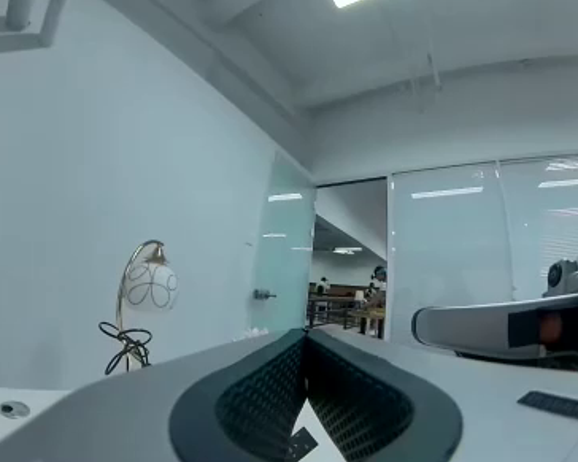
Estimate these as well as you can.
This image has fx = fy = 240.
the point at x=410, y=111 vs the point at x=478, y=194, which is further away
The point at x=410, y=111, by depth.
Checking: how far is the point at x=291, y=130 from my camera right now?
2.83 meters from the camera.
Of the point at x=413, y=169 and the point at x=191, y=172, is the latter farther from the camera?
no
What's the length of the vector from the point at x=410, y=111 to the point at x=413, y=169?
Best guess: 0.75 meters.
Which would the camera see as farther away: the point at x=373, y=18 or the point at x=154, y=56?
The point at x=373, y=18, by depth.
Distance between the point at x=191, y=172 and the point at x=478, y=194 please
I'd say 2.44 meters.
What is the direct line distance between the point at x=291, y=130 and the point at x=373, y=18?
Best guess: 1.57 meters.
